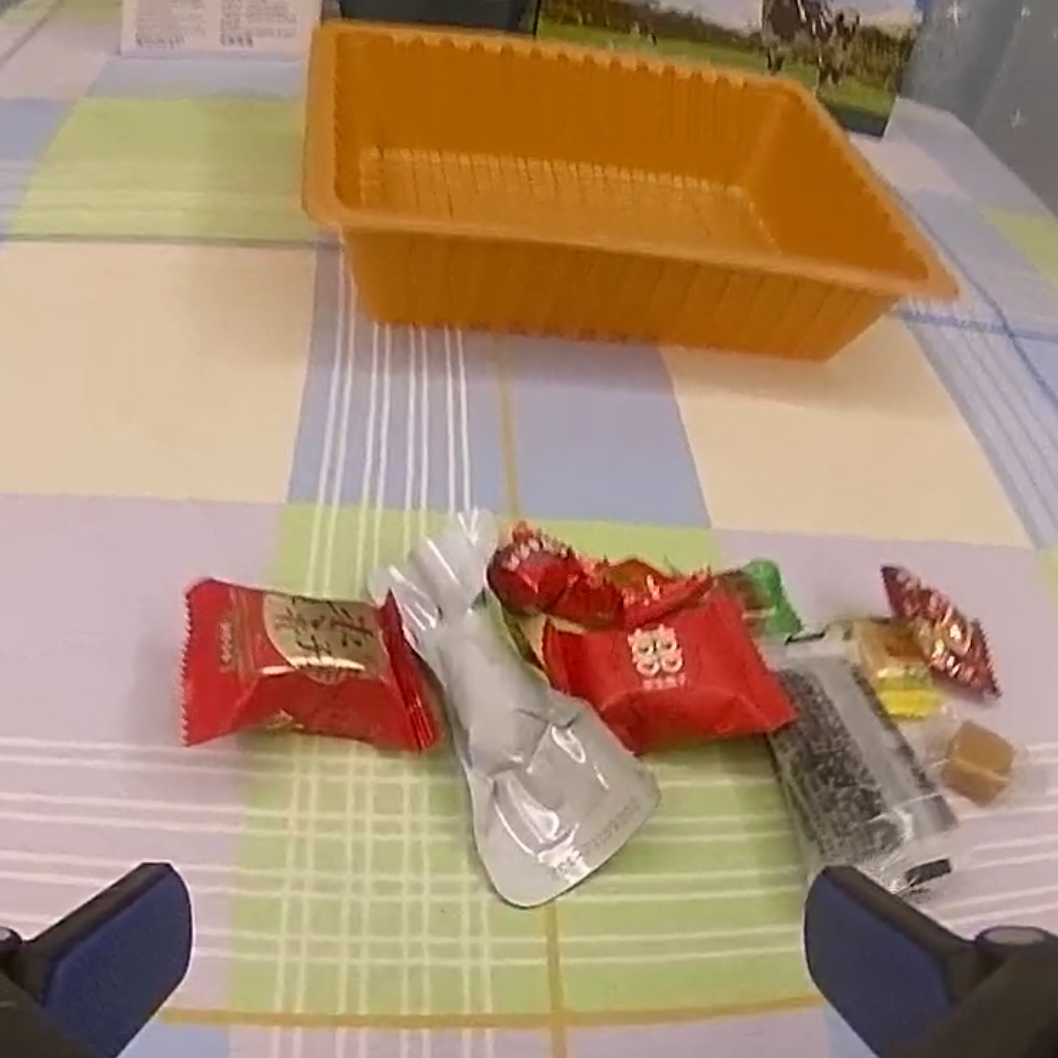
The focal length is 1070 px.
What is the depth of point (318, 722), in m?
0.277
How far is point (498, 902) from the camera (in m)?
0.262
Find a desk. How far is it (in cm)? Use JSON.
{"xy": [70, 385], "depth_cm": 37.1}
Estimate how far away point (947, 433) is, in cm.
44.5
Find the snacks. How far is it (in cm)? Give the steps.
Pixel: (601, 672)
Opposite edges: (656, 623), (677, 744)
Size in pixels = sqrt((677 - 656)^2 + (744 - 623)^2) = 123 px
Actual size ≈ 3.4 cm
Distance = focal length * actual size / size in pixels = 1070 * 3.4 / 123 = 29.6 cm
